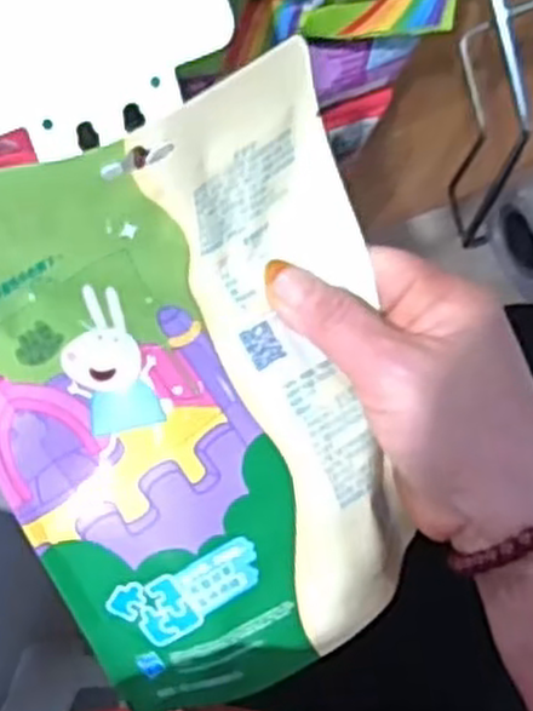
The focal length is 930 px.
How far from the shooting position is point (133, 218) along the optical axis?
313 mm

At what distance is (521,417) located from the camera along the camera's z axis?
323mm

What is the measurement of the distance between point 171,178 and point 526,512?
0.16 metres

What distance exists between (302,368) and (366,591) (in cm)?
8.6

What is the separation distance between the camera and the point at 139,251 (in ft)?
1.05

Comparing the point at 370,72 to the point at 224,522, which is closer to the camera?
the point at 224,522

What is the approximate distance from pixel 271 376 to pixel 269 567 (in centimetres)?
6.8

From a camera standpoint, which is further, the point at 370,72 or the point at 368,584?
the point at 370,72

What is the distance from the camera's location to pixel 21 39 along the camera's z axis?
290mm

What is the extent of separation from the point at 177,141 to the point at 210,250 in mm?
44

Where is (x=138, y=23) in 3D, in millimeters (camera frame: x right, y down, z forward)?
(-41, -102, 303)

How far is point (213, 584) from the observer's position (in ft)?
1.04

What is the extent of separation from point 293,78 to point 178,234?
0.225 feet

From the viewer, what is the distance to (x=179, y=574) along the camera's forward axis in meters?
0.32

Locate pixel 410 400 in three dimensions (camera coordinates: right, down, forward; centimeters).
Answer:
(4.7, 1.6, 31.5)

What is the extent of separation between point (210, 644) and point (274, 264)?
0.14 metres

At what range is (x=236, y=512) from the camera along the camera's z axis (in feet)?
1.05

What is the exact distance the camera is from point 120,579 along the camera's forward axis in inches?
12.42

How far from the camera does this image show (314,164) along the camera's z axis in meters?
0.35

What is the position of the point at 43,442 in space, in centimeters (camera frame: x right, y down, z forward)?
(-7.4, 2.9, 30.3)
